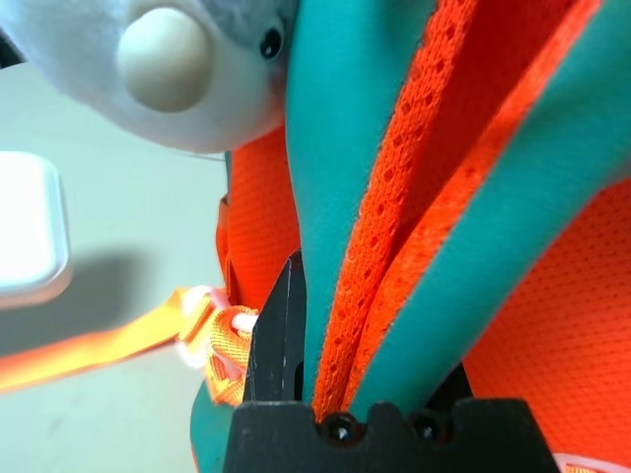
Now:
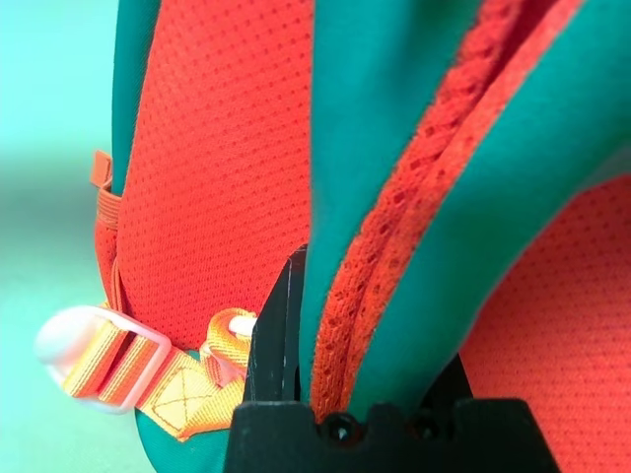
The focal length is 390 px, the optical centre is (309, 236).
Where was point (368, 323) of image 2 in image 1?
moved
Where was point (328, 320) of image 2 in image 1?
moved
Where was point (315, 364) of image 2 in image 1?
moved
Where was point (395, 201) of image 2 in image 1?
moved
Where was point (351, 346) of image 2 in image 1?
moved
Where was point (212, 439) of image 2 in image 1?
out of view
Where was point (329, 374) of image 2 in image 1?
moved
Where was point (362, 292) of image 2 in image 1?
moved
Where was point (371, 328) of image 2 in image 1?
moved
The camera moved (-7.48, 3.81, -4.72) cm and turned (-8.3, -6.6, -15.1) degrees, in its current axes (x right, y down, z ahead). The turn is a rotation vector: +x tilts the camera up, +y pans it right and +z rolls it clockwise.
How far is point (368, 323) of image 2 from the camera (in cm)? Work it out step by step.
Same point in image 1: it moved, so can't triangulate
Depth by eye ≈ 6.8 cm
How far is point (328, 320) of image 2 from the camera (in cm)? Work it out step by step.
Same point in image 1: it moved, so can't triangulate
Depth by eye ≈ 6.9 cm
